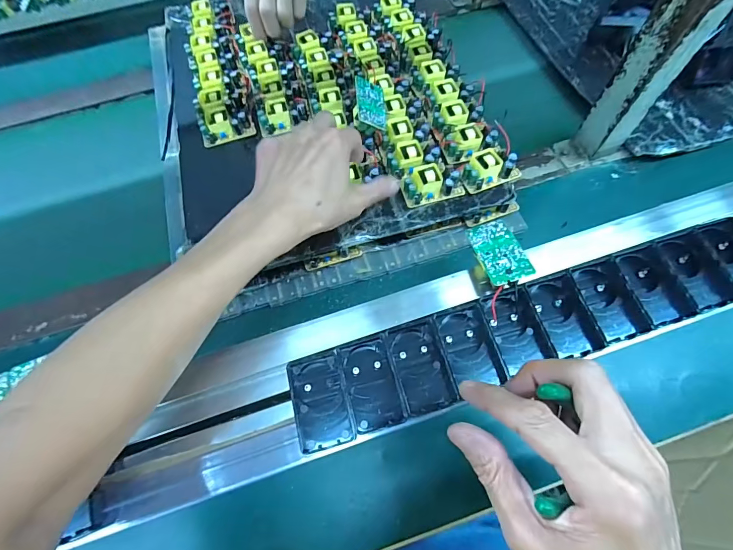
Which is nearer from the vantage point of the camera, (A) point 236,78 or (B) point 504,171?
(B) point 504,171

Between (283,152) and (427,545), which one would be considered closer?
(283,152)

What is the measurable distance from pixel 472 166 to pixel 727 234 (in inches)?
9.48

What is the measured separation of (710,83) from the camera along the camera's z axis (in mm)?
497

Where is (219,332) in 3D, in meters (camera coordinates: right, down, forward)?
(-0.158, 0.062, 0.398)

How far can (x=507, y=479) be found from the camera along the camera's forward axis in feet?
0.66

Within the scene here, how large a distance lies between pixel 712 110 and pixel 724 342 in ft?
1.01

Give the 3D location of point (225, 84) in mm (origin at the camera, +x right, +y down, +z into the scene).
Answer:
(-177, -239, 463)

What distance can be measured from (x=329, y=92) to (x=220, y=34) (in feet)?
0.65

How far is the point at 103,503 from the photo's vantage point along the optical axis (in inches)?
11.22

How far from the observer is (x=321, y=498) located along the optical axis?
333 mm

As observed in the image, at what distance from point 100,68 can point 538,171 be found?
0.69 m

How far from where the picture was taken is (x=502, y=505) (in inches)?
7.86

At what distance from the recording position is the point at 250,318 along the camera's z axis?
1.316 ft

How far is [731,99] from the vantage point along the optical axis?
0.49m

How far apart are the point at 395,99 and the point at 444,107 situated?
0.06 meters

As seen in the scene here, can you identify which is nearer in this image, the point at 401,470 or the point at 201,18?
the point at 401,470

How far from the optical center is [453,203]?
0.39 meters

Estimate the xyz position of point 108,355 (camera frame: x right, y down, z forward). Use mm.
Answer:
(-157, 49, 226)

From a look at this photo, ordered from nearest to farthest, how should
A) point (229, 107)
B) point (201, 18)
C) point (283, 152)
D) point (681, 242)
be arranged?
point (283, 152) < point (681, 242) < point (229, 107) < point (201, 18)

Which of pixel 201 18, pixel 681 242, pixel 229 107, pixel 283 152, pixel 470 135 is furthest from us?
pixel 201 18

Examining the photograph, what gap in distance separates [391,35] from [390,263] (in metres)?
0.32

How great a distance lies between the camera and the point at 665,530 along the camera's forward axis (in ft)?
0.58
